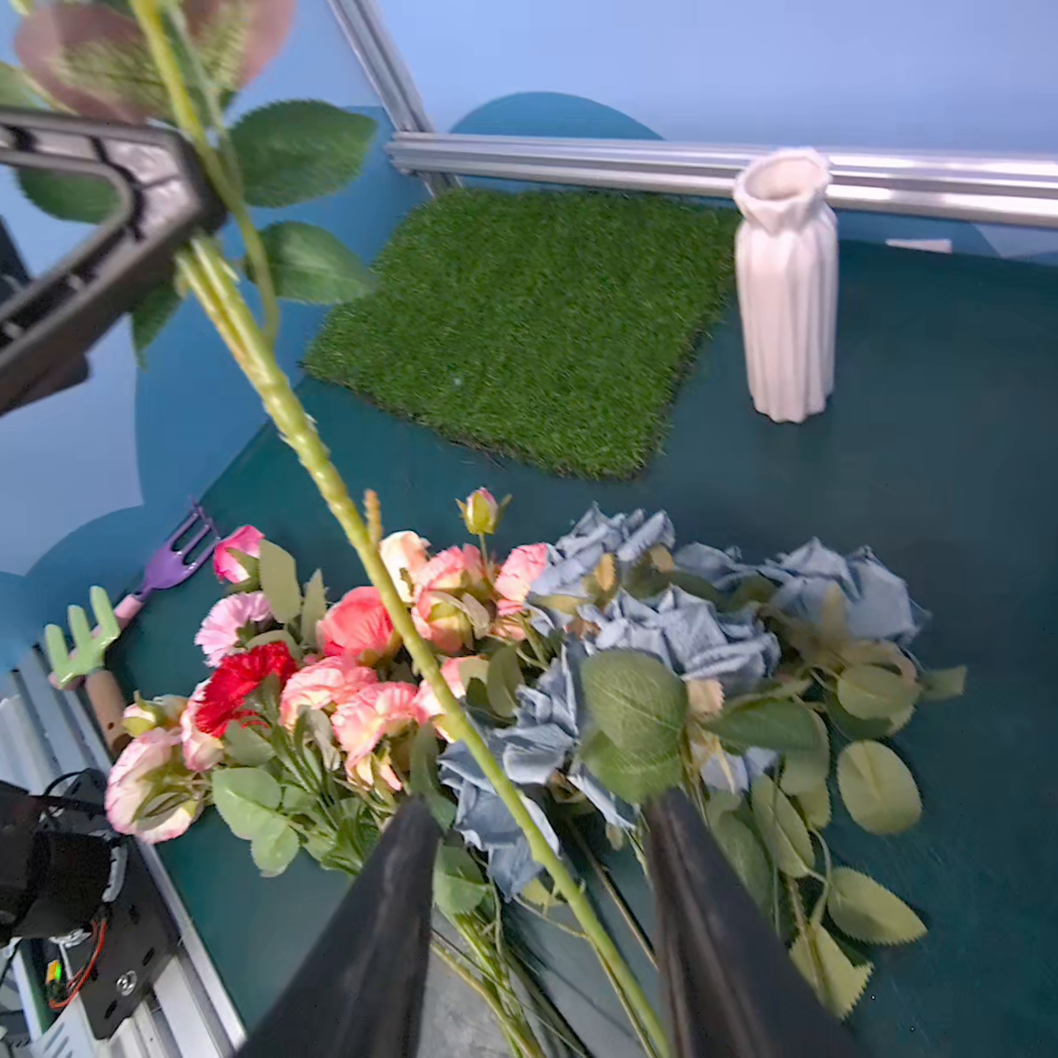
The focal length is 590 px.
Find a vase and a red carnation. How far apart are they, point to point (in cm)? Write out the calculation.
Vase: pixel (786, 236), depth ≈ 34.0 cm
Red carnation: pixel (239, 674), depth ≈ 41.6 cm
Offset across the image ≈ 43.3 cm
Depth offset = 41.6 − 34.0 = 7.6 cm
Distance = √(offset across the image² + depth offset²) = √(43.3² + 7.6²) = 44.0 cm
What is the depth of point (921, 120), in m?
0.435
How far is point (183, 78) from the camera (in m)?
0.118
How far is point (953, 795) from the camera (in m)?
0.313
